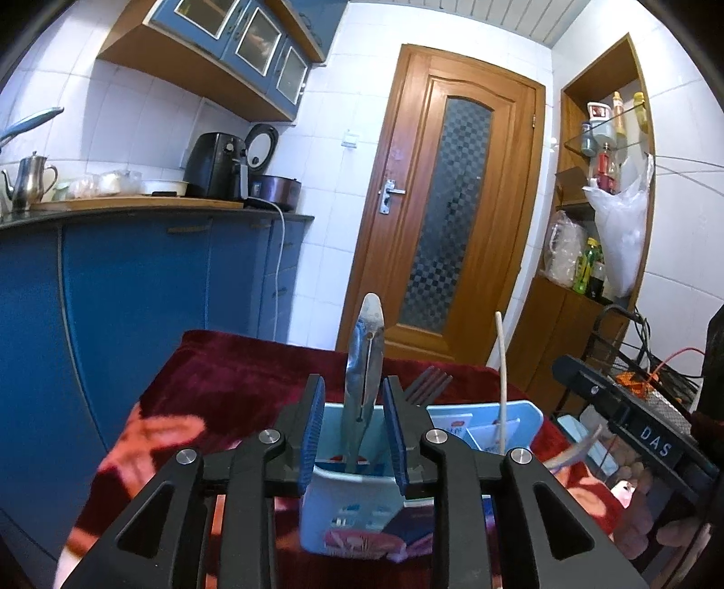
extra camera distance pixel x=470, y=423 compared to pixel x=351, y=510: 3 inches
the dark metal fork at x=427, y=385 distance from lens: 7 inches
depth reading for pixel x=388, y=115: 46 inches
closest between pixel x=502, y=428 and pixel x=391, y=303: pixel x=502, y=428
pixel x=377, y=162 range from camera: 50 inches
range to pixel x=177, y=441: 8 inches
